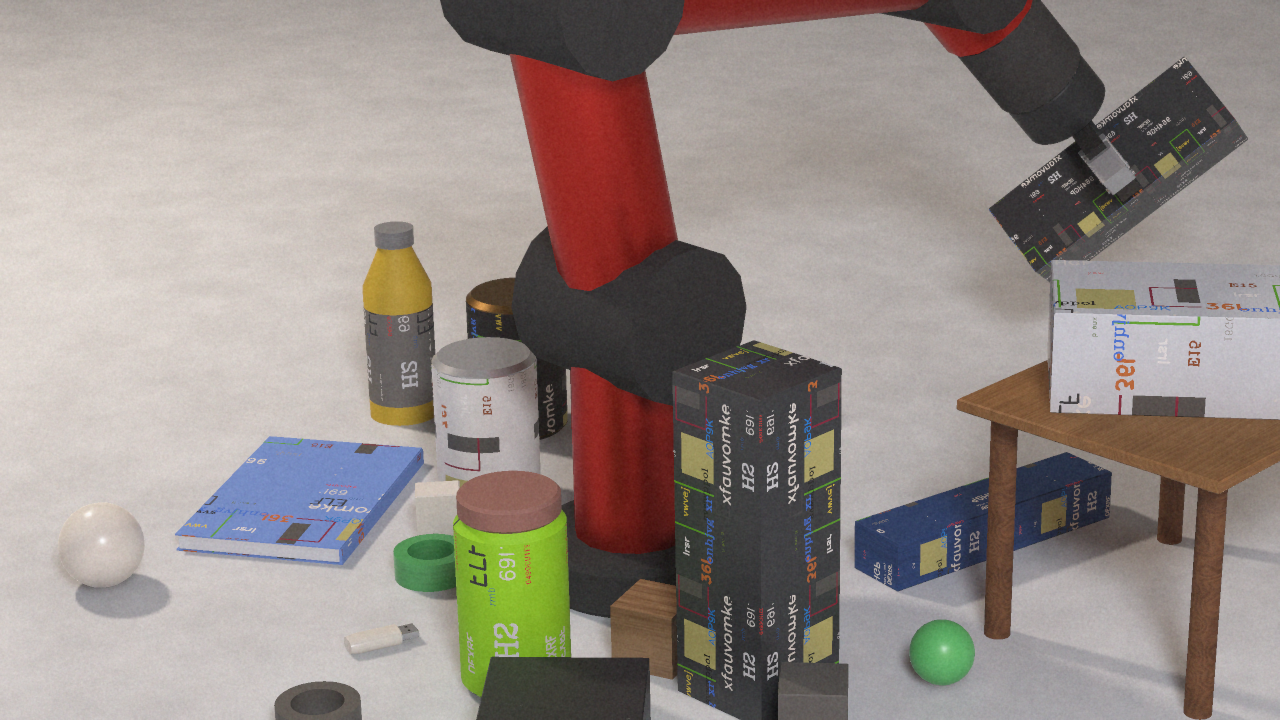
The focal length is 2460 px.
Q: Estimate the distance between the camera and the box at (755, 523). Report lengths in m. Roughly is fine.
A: Around 1.4 m.
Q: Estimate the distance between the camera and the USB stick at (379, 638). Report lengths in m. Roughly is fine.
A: Around 1.6 m.
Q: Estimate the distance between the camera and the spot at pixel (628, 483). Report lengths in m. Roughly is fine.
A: Around 1.6 m.
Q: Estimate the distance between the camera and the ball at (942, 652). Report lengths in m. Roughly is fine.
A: Around 1.5 m.
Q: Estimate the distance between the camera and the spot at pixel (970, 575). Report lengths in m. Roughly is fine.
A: Around 1.6 m.
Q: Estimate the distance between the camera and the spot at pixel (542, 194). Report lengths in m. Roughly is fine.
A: Around 1.5 m.
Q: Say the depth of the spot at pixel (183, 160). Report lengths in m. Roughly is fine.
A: Around 2.6 m.
